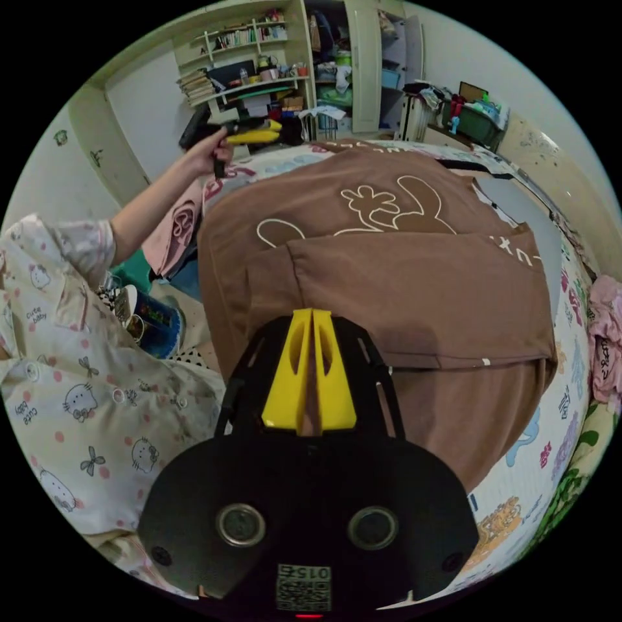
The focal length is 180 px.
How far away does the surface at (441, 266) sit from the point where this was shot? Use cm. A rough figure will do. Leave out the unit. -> 24
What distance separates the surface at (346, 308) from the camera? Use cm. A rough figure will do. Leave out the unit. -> 23
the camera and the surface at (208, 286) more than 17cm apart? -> yes
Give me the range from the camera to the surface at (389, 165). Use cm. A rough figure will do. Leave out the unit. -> 40
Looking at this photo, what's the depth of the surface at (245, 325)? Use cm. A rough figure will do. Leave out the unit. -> 24
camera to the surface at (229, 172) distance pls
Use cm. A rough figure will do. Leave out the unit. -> 48
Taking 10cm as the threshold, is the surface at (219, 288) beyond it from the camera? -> yes
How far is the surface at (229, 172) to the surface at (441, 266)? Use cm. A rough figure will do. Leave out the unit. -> 69
